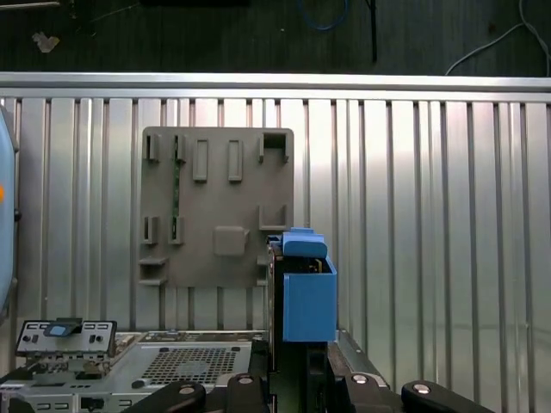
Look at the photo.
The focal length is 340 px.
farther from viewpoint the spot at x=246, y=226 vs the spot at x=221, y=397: The spot at x=246, y=226.
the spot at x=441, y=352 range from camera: 0.474 m.
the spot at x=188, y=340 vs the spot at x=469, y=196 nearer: The spot at x=188, y=340.
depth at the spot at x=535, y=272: 0.482 m.
